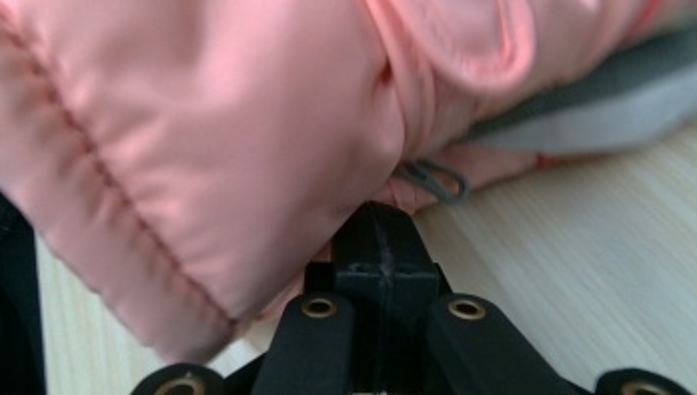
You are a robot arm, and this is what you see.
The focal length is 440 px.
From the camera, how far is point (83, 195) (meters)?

Approx. 0.072 m.

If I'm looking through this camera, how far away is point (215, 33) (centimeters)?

Approx. 7.6 cm.

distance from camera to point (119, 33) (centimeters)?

Approx. 7.0 cm.

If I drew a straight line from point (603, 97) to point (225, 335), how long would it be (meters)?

Approx. 0.112 m.

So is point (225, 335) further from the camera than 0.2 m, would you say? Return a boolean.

False

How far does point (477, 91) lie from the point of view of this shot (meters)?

Approx. 0.089 m.

